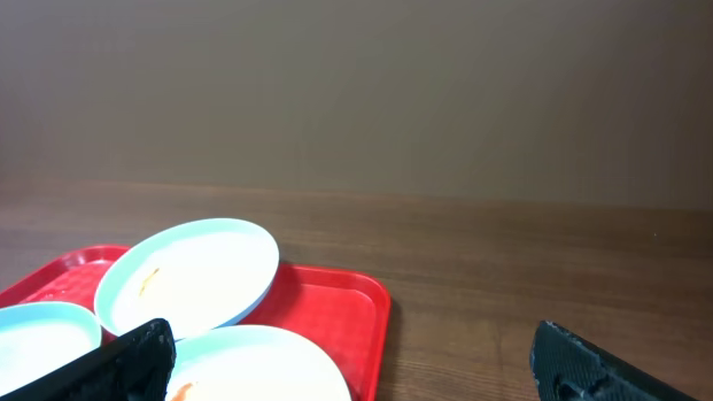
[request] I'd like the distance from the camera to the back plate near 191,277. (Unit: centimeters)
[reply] Maybe 41.8 cm.
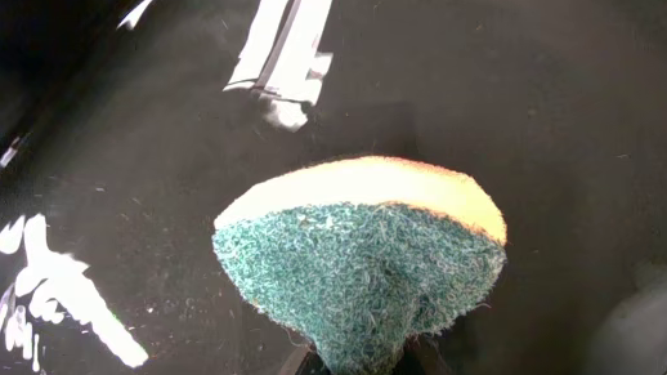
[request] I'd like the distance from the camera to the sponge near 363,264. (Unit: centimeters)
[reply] Maybe 7.2 cm.
